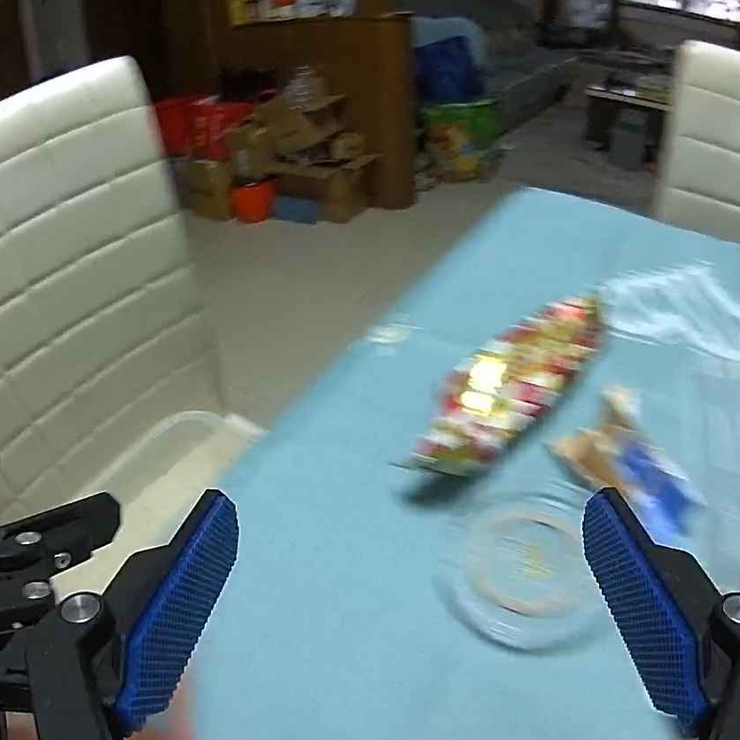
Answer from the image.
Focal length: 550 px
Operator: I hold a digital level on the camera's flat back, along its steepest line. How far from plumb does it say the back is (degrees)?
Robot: 41°
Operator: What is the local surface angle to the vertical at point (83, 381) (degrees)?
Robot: 3°
